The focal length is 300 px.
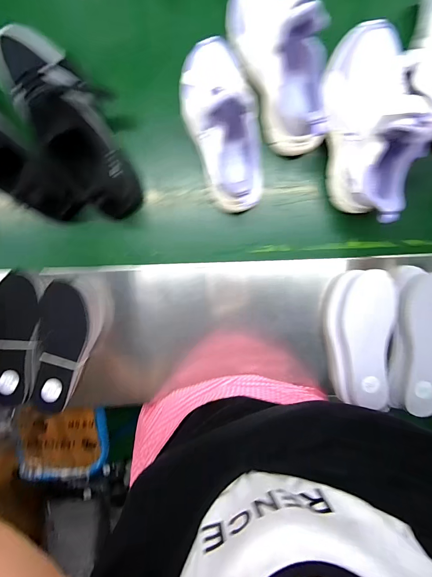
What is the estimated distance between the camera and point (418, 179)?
0.600 m

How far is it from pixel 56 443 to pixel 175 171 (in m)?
0.643

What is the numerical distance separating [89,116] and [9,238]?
1.092 ft

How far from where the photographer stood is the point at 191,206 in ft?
1.643

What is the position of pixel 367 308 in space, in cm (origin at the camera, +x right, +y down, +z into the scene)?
(23.0, 3.1, 45.8)

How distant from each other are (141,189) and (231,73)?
0.214 meters

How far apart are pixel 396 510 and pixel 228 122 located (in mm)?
417

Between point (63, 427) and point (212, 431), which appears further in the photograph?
point (63, 427)

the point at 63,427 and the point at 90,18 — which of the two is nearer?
the point at 90,18

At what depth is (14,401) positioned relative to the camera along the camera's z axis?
460 mm

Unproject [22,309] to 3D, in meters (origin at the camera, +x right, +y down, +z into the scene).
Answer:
(-0.286, 0.031, 0.444)

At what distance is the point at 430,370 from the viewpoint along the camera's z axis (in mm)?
454

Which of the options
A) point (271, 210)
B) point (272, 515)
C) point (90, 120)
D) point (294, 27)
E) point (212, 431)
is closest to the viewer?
point (272, 515)

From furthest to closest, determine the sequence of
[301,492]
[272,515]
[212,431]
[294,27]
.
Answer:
[294,27] → [212,431] → [301,492] → [272,515]

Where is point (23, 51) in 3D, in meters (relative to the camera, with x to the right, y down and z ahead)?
(-0.274, -0.336, 0.427)

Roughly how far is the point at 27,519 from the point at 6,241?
98.0cm

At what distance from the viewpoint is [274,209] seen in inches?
20.00

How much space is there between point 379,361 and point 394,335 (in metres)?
0.051

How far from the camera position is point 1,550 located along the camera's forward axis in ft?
1.001

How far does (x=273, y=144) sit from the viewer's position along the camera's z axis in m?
0.470

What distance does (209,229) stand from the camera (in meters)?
0.508

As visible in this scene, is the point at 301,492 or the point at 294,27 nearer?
the point at 301,492

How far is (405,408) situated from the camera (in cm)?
46.2
